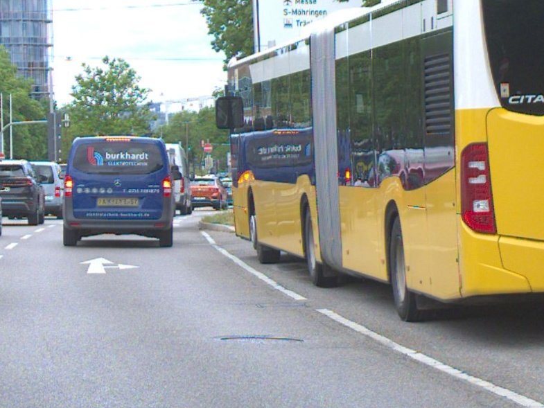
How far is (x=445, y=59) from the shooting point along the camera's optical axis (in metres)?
19.1

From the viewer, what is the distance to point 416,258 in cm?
2141

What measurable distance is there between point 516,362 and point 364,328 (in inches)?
128

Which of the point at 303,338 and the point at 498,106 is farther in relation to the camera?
the point at 303,338

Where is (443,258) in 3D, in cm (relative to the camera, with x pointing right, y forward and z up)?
(142, 1988, -45)

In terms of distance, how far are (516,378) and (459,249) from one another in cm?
319

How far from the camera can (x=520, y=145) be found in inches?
701

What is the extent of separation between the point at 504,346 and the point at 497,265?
0.78 m

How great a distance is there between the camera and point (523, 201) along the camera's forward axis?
17.8m

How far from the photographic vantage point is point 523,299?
18.4m

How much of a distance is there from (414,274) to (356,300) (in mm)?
2606

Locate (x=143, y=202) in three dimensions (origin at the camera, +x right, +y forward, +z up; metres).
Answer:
(-2.13, 39.32, 0.02)

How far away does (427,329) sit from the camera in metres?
20.0

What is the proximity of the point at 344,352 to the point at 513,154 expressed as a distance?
1965 millimetres

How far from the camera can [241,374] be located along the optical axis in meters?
16.2

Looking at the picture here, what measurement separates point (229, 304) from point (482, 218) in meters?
6.16

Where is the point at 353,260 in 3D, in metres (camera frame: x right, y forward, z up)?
(0.88, 25.69, -0.60)

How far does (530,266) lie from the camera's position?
703 inches

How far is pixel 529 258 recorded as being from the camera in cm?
1786
